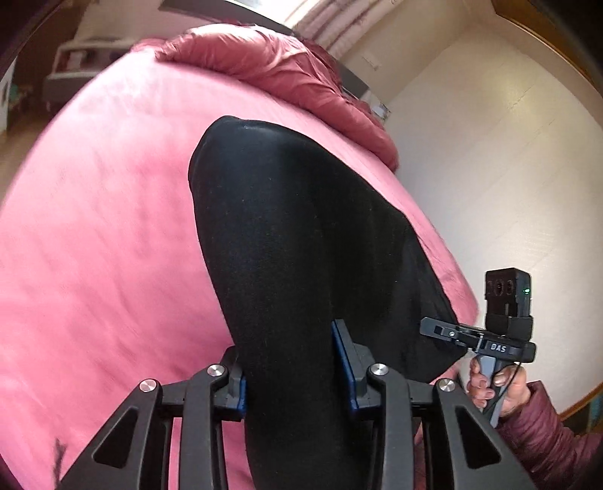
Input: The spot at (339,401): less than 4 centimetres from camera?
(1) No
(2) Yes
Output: (1) No
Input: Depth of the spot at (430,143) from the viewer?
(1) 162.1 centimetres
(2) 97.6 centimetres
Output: (1) 162.1 centimetres
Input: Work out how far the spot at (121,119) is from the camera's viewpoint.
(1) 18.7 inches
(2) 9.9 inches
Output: (2) 9.9 inches
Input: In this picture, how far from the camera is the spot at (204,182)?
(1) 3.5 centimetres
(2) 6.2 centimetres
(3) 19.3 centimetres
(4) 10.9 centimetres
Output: (4) 10.9 centimetres
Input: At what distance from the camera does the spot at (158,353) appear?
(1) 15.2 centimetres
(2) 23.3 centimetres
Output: (1) 15.2 centimetres
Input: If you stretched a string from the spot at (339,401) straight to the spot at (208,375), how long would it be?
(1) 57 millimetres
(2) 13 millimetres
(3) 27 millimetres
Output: (1) 57 millimetres
